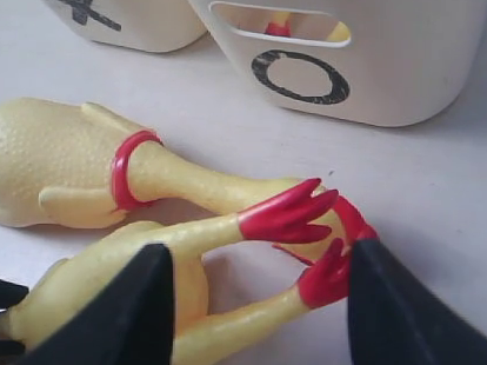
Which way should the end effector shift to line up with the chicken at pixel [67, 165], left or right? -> Pretty sure it's left.
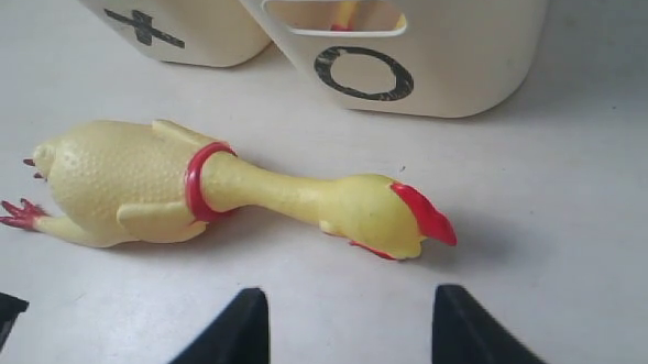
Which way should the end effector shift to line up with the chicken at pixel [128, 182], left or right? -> Pretty sure it's left.
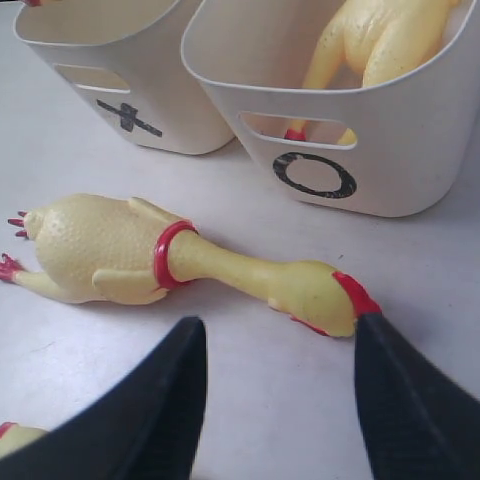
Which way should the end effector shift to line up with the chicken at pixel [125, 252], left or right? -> Pretty sure it's left.
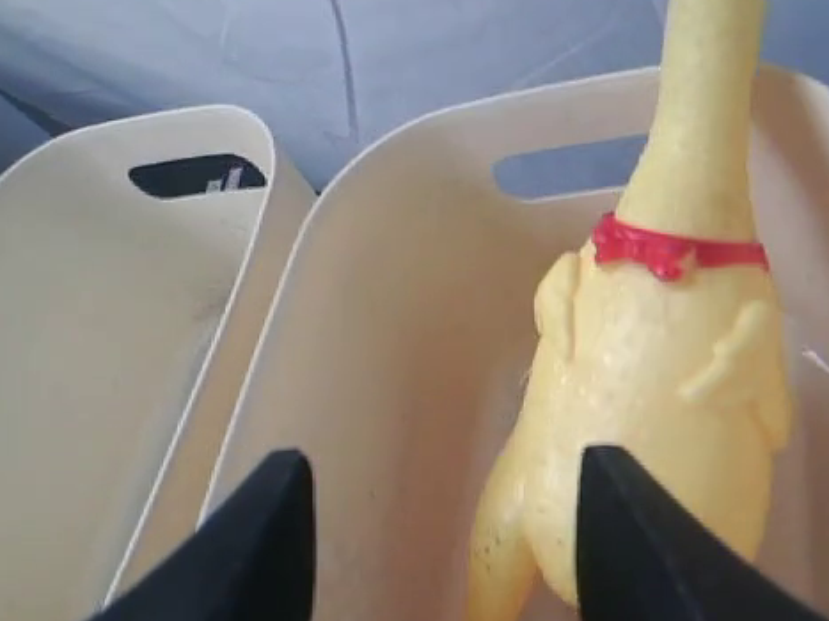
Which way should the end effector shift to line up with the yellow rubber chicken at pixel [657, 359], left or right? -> Pretty sure it's right.
